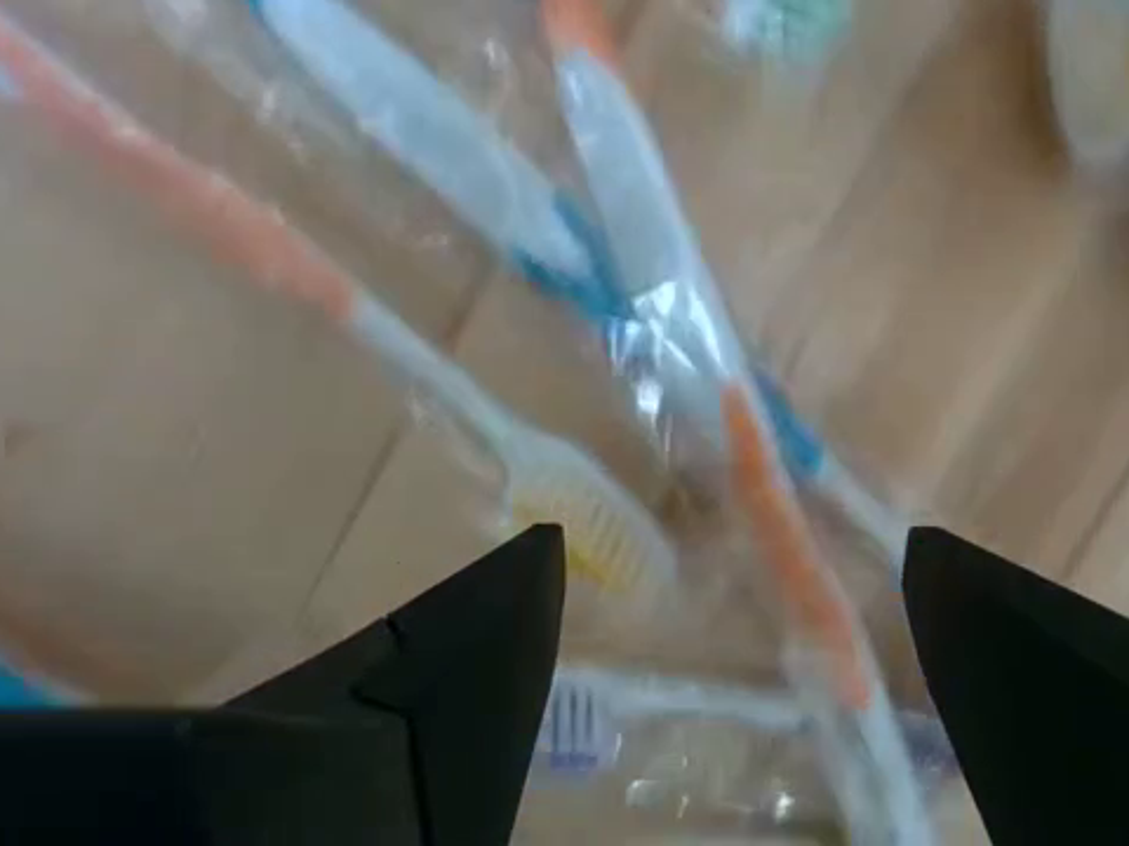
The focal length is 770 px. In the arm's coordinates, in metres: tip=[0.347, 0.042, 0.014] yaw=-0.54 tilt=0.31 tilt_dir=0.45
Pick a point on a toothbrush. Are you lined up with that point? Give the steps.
Toothbrush: pixel (560, 489)
Spot straight below the gripper: (699, 516)
Gap right in the image: about -0.024 m
Gap up in the image: about 0.005 m
Image right, in the arm's axes = (cos(yaw), sin(yaw)) = (cos(-0.54), sin(-0.54)) = (0.858, -0.514)
Image up, in the arm's axes = (-sin(yaw), cos(yaw)) = (0.514, 0.858)
Move = gap right * image right + gap up * image up = -0.024 * (0.858, -0.514) + 0.005 * (0.514, 0.858) = (-0.018, 0.017) m
Goal = tip + move = (0.347, 0.042) + (-0.018, 0.017) = (0.329, 0.059) m
Length of the move = sqrt((-0.018)^2 + 0.017^2) = 0.025 m
Lined up (within 0.02 m)? 0.025 >= 0.02, so no
